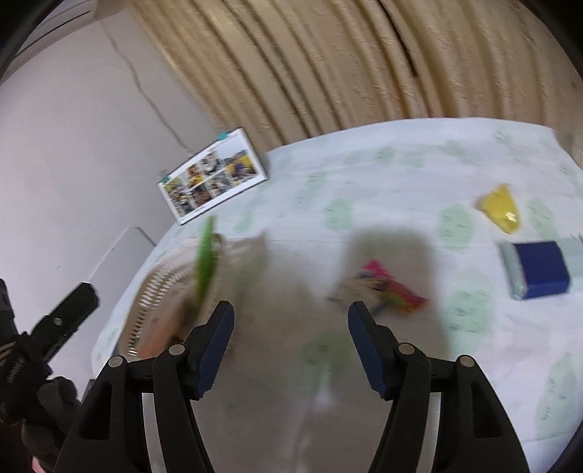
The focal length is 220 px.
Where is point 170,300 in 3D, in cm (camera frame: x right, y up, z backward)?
(-12.9, -5.8, -21.4)

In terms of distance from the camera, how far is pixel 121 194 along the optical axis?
80.2 cm

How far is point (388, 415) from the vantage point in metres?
0.113

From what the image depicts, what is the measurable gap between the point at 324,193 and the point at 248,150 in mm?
238

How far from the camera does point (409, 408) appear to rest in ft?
0.148

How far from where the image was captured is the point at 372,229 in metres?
0.246

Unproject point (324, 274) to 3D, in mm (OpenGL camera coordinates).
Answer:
(37, -29, -234)

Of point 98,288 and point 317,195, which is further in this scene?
point 98,288

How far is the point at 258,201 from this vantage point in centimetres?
44.1

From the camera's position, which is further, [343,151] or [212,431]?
[343,151]

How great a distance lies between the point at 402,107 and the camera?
2.063 feet

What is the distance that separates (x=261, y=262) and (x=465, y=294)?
0.243 metres

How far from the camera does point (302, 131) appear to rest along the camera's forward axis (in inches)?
36.22

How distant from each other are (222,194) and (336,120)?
57.7cm

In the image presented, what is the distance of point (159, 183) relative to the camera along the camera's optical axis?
536 mm

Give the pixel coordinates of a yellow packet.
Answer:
(501, 207)

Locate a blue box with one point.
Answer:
[539,269]

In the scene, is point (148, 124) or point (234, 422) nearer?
point (234, 422)

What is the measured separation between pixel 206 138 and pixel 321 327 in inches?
49.71

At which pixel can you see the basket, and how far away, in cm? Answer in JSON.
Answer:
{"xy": [157, 287], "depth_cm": 28.5}
